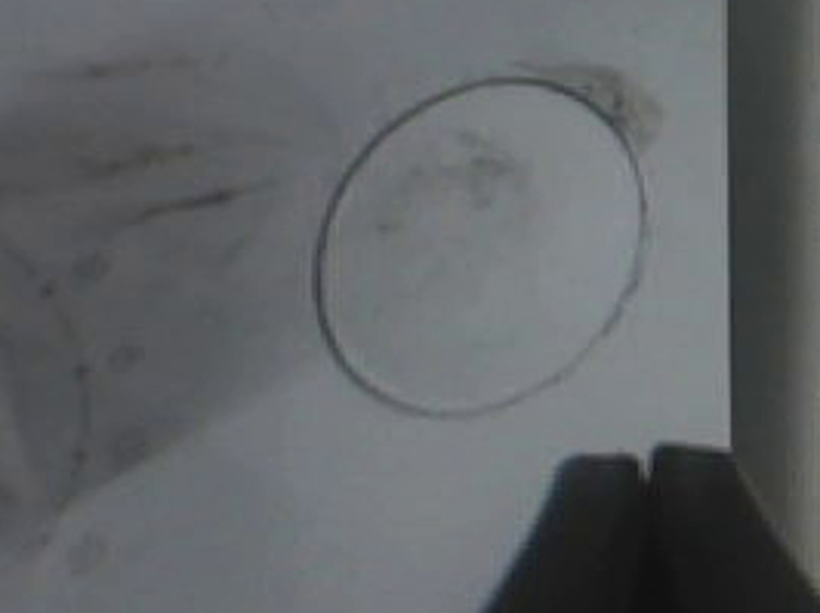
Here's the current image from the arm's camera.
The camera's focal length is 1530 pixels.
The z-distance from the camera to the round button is 0.15 m.
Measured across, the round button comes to 0.04 m.
